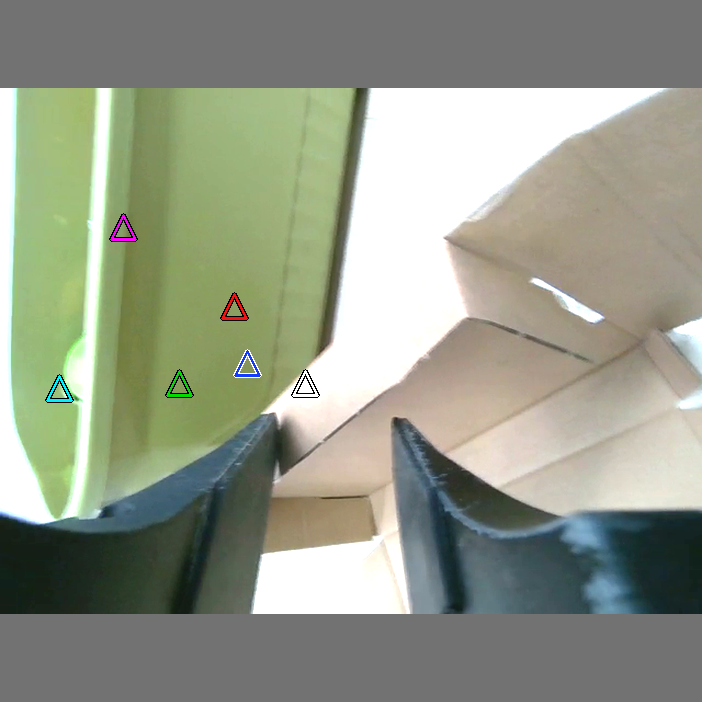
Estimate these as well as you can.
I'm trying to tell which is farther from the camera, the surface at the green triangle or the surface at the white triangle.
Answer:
The surface at the green triangle
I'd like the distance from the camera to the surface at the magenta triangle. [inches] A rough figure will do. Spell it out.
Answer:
Seven inches
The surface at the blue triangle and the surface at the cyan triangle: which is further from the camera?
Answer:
The surface at the cyan triangle
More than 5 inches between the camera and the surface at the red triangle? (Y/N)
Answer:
Y
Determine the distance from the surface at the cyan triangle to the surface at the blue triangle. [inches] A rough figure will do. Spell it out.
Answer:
Ten inches
